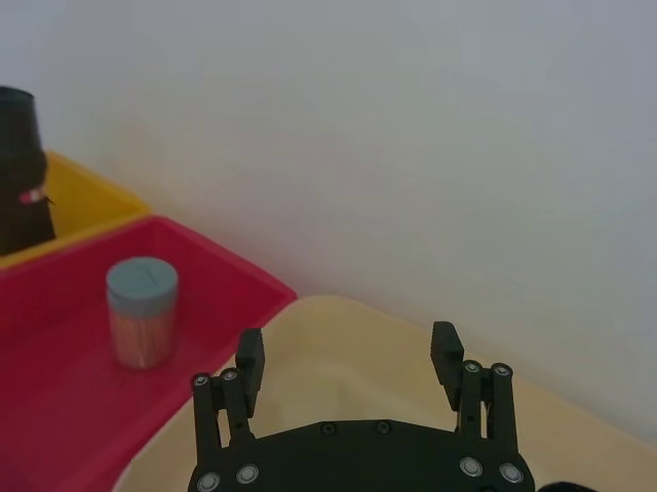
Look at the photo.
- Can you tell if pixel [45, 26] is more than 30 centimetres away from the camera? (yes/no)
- Yes.
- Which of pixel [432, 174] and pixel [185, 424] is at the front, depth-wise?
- Pixel [185, 424].
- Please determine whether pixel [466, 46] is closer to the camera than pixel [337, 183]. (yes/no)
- Yes.
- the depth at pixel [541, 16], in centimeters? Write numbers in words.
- Twenty-seven centimetres.
